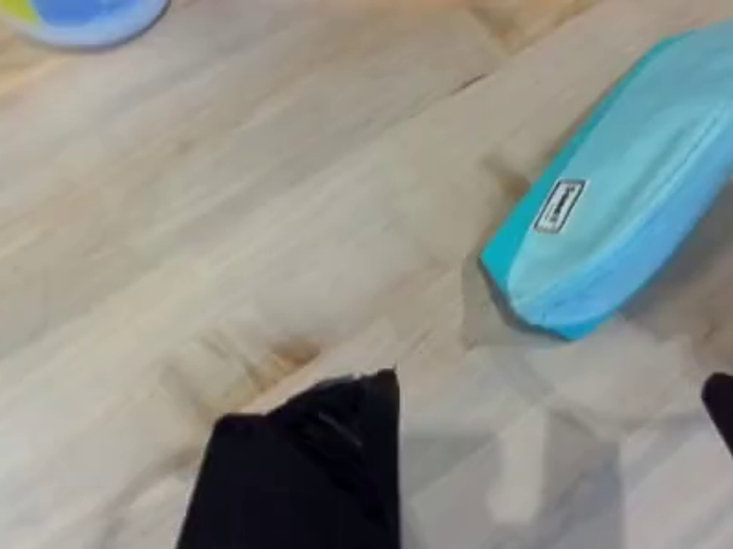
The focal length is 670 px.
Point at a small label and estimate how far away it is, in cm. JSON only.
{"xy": [558, 209], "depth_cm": 33.0}
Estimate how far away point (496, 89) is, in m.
0.42
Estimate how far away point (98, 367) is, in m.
0.35
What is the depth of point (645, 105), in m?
0.34
